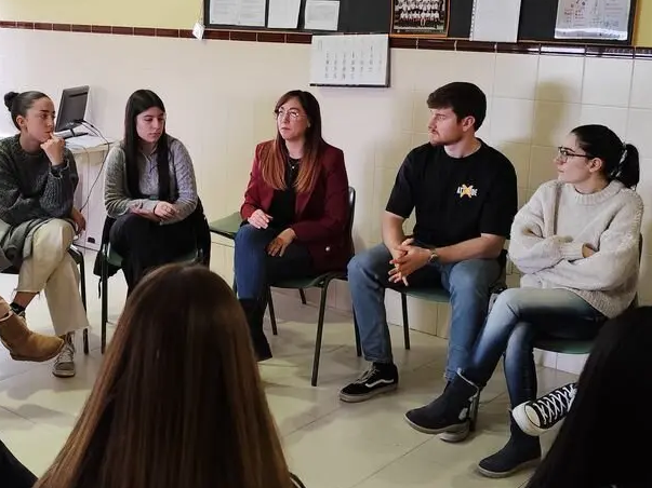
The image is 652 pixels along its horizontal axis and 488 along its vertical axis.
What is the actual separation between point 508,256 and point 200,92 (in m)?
1.91

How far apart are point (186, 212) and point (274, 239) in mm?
401

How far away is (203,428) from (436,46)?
3012 mm

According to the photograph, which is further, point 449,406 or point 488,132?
point 488,132

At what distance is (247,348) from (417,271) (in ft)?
7.64

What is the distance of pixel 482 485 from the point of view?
285 centimetres

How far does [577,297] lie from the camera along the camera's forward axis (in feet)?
9.85

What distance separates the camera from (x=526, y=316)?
9.72ft

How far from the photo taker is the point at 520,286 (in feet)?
10.2

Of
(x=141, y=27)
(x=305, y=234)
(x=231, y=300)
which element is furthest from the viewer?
(x=141, y=27)

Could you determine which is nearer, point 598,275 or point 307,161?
point 598,275

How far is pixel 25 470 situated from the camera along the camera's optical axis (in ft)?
6.15

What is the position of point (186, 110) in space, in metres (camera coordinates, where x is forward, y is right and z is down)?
(4.62, -0.73, -0.70)

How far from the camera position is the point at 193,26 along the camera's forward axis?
4489mm

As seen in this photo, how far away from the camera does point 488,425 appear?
3246 mm

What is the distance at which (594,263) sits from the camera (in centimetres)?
299

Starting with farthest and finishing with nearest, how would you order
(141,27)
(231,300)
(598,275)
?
(141,27), (598,275), (231,300)

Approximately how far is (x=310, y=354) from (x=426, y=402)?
595 millimetres

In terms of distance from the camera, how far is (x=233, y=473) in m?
1.08

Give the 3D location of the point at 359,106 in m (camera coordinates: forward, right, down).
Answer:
(4.07, 0.15, -0.63)

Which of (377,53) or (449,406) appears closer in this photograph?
(449,406)

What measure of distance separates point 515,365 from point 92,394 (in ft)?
6.84

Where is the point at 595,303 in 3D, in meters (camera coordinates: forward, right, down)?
(3.00, 0.85, 0.19)
